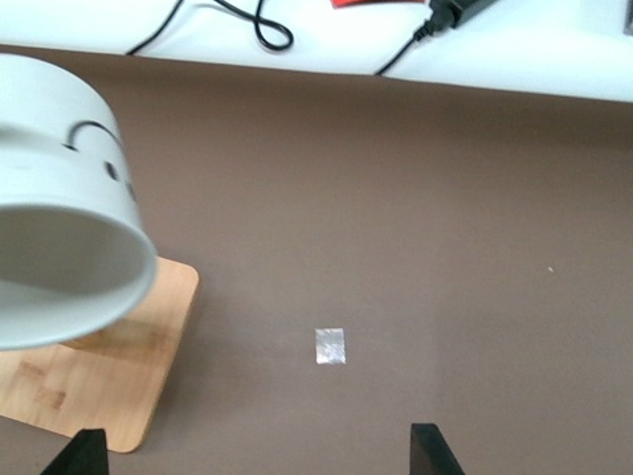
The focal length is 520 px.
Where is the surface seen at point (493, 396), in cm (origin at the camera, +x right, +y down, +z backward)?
(14.8, 13.4, -43.4)

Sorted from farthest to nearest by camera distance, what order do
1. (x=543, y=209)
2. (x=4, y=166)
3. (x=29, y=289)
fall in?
(x=543, y=209), (x=29, y=289), (x=4, y=166)

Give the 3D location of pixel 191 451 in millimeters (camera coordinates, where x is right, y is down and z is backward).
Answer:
(-99, 170, -400)

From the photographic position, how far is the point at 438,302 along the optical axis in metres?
0.46

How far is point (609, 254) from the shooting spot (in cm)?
48.8

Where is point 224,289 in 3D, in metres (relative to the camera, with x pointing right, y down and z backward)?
(-0.081, 0.045, -0.448)

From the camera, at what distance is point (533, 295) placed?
18.41 inches

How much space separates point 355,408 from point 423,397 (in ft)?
0.19

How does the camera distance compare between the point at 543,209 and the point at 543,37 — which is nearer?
the point at 543,209

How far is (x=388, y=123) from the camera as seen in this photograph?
51.8 cm

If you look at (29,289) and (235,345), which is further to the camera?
(235,345)

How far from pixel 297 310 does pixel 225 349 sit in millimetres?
70

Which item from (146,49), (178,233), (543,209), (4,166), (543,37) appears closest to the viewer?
(4,166)

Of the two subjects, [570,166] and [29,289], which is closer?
[29,289]

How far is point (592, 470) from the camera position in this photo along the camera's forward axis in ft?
1.38

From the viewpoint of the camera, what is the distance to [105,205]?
6.80 inches

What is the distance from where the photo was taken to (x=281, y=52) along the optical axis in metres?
0.55

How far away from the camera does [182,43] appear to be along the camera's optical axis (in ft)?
1.78

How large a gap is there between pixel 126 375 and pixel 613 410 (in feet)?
1.34

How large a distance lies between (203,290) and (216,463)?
142mm

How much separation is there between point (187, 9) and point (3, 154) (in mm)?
454

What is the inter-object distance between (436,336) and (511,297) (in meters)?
0.08

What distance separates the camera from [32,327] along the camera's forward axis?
216mm
